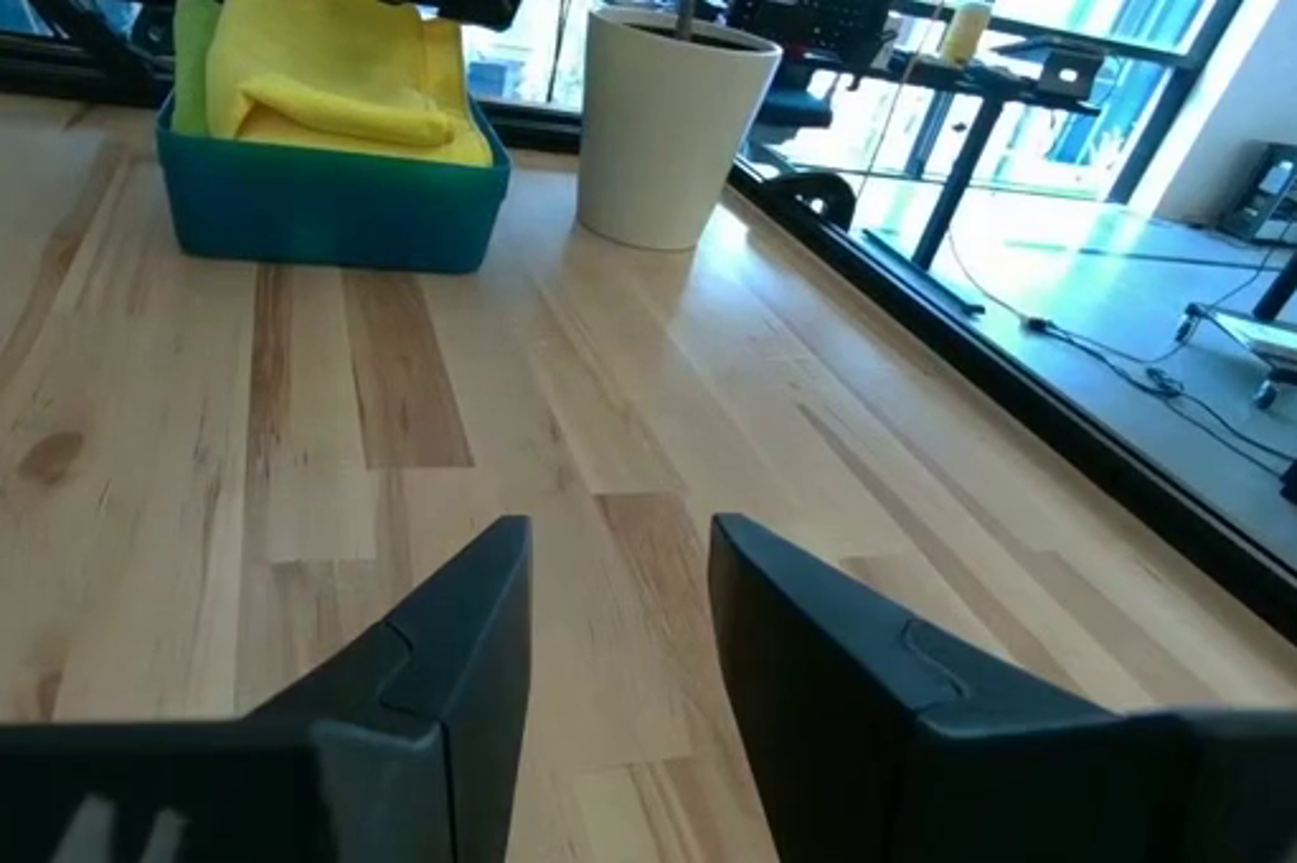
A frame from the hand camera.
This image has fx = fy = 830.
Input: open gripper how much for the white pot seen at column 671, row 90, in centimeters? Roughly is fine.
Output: 10 cm
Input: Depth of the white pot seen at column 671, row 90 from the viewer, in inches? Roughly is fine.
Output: 20 in
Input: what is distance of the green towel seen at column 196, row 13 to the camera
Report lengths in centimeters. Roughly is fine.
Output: 42 cm
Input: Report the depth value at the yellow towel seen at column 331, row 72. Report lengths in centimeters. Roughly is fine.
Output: 43 cm
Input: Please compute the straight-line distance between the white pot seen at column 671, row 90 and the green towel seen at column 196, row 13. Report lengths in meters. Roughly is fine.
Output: 0.27 m
